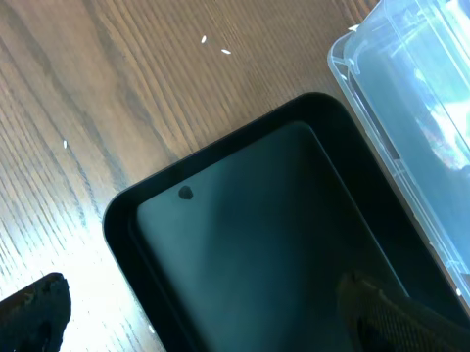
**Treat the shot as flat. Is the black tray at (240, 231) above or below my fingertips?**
above

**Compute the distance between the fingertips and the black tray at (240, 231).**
6in

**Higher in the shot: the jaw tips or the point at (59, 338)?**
the jaw tips

